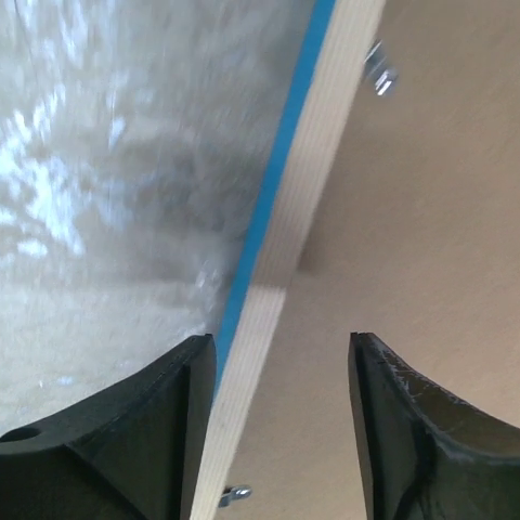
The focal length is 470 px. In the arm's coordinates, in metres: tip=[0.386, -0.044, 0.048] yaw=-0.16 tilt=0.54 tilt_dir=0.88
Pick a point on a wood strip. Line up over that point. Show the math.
Wood strip: pixel (352, 38)
Going straight down, the gripper lands at: (262, 302)
Error right in the picture ≈ 0.031 m
Error up in the picture ≈ 0.091 m
Picture right, in the arm's axes = (cos(yaw), sin(yaw)) = (cos(-0.16), sin(-0.16)) = (0.987, -0.159)
Picture up, in the arm's axes = (-sin(yaw), cos(yaw)) = (0.159, 0.987)
Move = error right × picture right + error up × picture up = 0.031 × (0.987, -0.159) + 0.091 × (0.159, 0.987) = (0.045, 0.085) m
Goal = tip + move = (0.386, -0.044) + (0.045, 0.085) = (0.431, 0.041) m
Distance to move = √(0.045² + 0.085²) = 0.096 m
Lined up already (within 0.02 m)? 0.096 ≥ 0.02, so no
